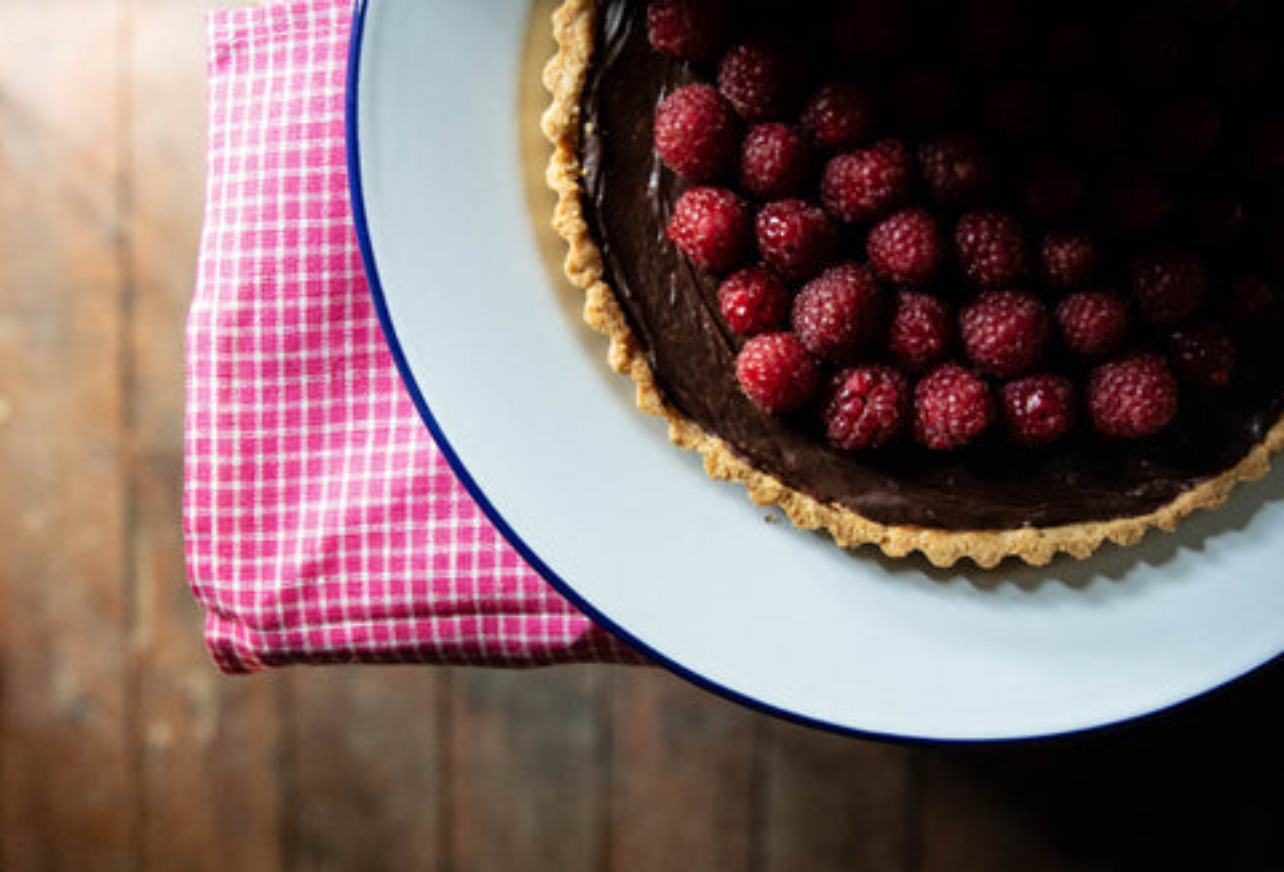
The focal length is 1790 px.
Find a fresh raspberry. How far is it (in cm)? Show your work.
Location: (696, 135)
Endpoints: (686, 86), (710, 180)
Size in pixels = √((710 - 686)² + (180 - 86)²) = 97 px
Actual size ≈ 2.1 cm
Depth = focal length × actual size / size in pixels = 1790 × 2.1 / 97 = 38.8 cm
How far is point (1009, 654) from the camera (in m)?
0.411
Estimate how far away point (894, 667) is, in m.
0.411
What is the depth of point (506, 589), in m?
0.429
